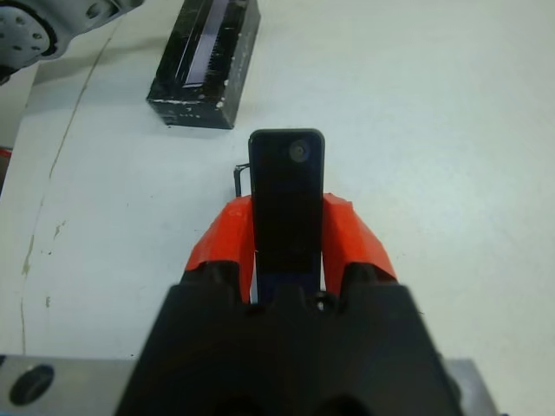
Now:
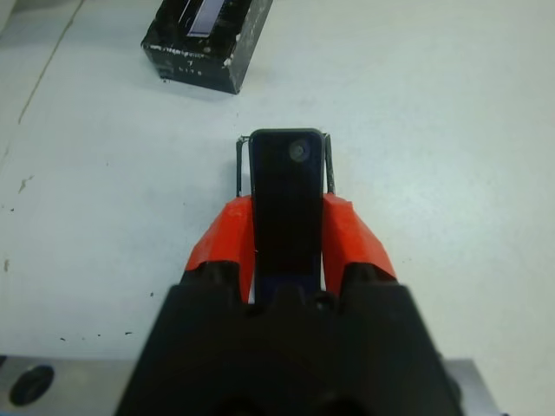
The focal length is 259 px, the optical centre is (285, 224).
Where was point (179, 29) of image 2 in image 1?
[177, 83]
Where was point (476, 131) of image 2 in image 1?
[453, 130]
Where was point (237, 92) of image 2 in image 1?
[232, 127]
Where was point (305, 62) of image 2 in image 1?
[288, 93]
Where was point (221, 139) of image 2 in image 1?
[221, 170]
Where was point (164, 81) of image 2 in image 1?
[169, 127]
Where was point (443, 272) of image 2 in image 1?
[439, 264]
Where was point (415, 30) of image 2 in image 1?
[384, 49]
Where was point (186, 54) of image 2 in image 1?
[184, 102]
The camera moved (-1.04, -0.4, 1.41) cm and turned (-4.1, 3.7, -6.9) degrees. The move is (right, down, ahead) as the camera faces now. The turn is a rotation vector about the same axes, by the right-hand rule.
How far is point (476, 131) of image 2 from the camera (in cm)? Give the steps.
Match in image 1: (453, 130)
Lens distortion: small
With the camera's turn undone = (453, 130) rotated by (4.1, -3.7, 6.9) degrees = (445, 133)
Shift in x = 445 - 476 = -31 px
Pixels from centre = 445 - 285 = 160 px
Depth = (focal length × move right - pixels from centre × move ahead) / shift = (259 × (-1.04) - 160 × 1.41) / (-31) = (-269.36 - 225.6) / (-31) = -494.96 / (-31) = 16.0 cm
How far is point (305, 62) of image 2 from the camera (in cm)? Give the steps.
Match in image 1: (288, 93)
Lens distortion: small
With the camera's turn undone = (288, 93) rotated by (4.1, -3.7, 6.9) degrees = (289, 69)
Shift in x = 289 - 305 = -16 px
Pixels from centre = 289 - 285 = 4 px
Depth = (focal length × move right - pixels from centre × move ahead) / shift = (259 × (-1.04) - 4 × 1.41) / (-16) = (-269.36 - 5.64) / (-16) = -275 / (-16) = 17.2 cm
